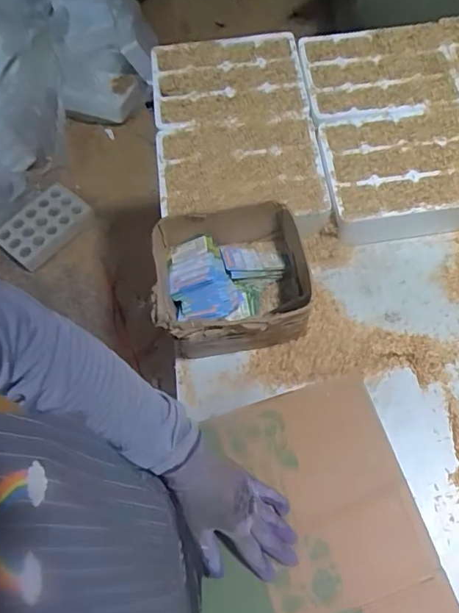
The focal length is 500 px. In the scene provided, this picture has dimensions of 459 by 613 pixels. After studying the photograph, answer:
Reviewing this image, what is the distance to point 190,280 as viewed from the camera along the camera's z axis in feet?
2.087

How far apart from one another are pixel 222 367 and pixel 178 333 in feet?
0.400

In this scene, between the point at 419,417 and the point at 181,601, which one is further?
the point at 419,417

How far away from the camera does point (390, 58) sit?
31.65 inches

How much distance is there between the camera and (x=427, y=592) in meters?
0.531

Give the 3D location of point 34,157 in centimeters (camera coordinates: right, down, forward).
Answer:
(-73.7, -56.5, 197.7)

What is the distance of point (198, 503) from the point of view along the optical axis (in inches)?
20.06

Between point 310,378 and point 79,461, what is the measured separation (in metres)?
0.396

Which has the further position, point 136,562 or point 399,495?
point 399,495

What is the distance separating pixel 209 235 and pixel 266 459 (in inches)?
11.73

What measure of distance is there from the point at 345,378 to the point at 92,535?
0.406 meters

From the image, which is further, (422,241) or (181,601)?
(422,241)

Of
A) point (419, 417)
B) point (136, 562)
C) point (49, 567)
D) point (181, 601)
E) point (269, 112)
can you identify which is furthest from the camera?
point (269, 112)

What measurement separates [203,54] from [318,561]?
788mm

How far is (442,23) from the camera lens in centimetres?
82.5

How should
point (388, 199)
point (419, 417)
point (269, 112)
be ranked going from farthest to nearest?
1. point (269, 112)
2. point (388, 199)
3. point (419, 417)

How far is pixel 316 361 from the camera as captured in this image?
663mm

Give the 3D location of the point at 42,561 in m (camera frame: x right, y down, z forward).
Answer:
(-0.098, 0.134, 0.266)

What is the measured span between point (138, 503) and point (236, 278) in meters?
0.338

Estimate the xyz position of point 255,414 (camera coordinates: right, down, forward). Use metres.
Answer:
(0.033, 0.138, 0.632)

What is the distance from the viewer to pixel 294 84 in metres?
0.804

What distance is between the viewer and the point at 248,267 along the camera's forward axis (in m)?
0.661

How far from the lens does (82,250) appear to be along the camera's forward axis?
1.654m
